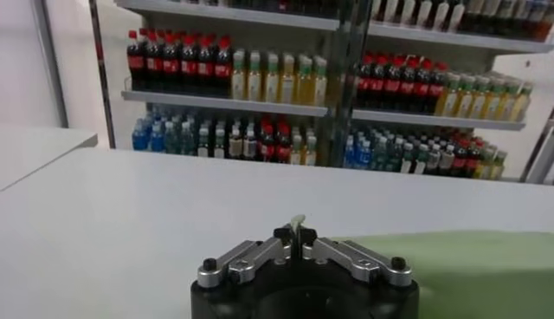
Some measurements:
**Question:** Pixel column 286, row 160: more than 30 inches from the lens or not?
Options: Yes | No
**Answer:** Yes

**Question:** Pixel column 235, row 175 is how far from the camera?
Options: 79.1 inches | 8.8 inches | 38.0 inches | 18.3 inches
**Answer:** 18.3 inches

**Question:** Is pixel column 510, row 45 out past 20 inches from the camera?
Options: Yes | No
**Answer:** Yes

